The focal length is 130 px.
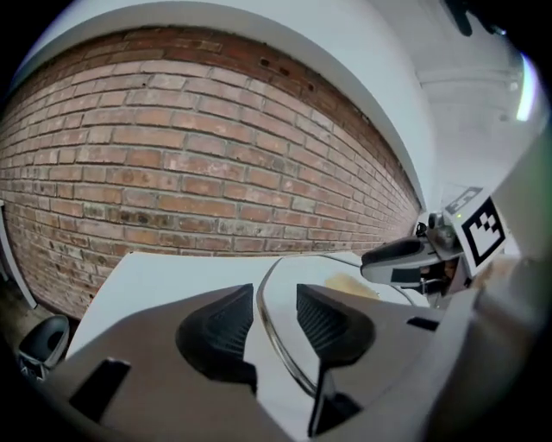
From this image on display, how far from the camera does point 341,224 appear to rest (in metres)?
0.659

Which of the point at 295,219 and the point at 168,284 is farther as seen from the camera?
the point at 295,219

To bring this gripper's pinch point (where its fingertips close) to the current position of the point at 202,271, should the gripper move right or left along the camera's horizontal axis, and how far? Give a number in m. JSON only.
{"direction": "left", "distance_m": 0.164}

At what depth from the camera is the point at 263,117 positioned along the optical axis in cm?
35.0

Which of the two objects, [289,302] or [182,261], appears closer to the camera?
[289,302]

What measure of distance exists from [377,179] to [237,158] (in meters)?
0.855

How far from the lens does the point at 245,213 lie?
424 mm

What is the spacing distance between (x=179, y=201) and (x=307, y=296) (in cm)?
40.5

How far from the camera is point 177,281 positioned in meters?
0.197

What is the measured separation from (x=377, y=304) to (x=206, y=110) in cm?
49.3

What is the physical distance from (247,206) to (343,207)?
0.491 m

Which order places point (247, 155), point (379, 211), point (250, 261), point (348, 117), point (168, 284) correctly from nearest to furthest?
point (168, 284) → point (250, 261) → point (247, 155) → point (348, 117) → point (379, 211)

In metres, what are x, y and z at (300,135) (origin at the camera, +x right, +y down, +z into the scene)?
(0.090, -0.312, 0.417)

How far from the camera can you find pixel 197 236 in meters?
0.379

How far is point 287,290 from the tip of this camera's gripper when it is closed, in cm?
18.0

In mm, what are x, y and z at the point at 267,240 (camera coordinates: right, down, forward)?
(-30, 73, 492)

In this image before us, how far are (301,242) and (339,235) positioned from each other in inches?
10.35

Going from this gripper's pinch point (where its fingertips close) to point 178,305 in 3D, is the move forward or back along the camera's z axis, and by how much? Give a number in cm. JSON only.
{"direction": "back", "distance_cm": 5.7}

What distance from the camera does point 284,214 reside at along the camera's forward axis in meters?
0.488

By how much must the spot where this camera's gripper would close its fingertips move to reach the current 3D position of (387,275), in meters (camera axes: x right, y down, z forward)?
(0.131, 0.014, 0.016)

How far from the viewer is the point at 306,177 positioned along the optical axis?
48.0 centimetres

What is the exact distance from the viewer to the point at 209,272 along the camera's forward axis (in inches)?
9.92

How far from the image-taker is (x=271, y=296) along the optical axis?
234 mm

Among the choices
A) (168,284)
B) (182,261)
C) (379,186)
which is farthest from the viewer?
(379,186)

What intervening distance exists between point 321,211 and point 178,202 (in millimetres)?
541

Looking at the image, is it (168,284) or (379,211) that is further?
(379,211)

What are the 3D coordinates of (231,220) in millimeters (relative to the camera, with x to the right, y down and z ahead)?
(-143, -3, 412)
